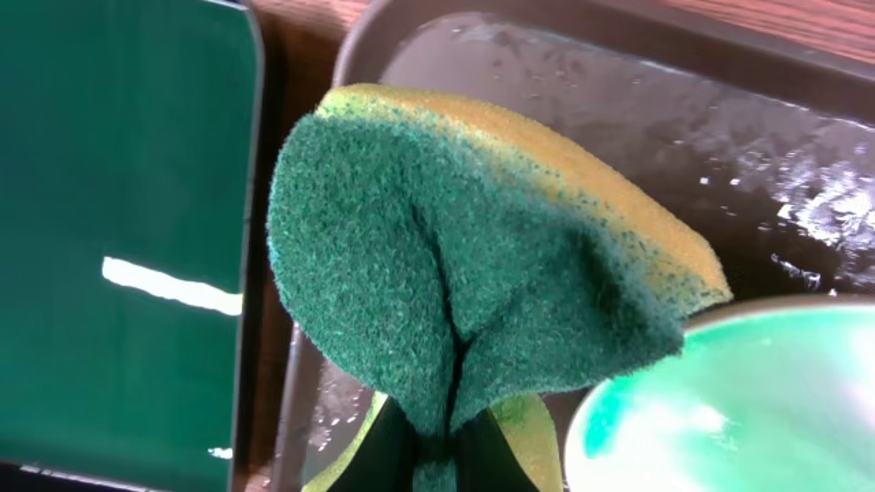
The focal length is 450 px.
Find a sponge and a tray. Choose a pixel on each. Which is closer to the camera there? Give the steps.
Sponge: at (494, 279), depth ≈ 7.1 cm
Tray: at (725, 114), depth ≈ 16.3 cm
Depths: 7.1 < 16.3
Answer: sponge
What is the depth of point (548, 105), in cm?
16.5
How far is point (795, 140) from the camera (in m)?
0.17
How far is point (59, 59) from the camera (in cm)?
16.5
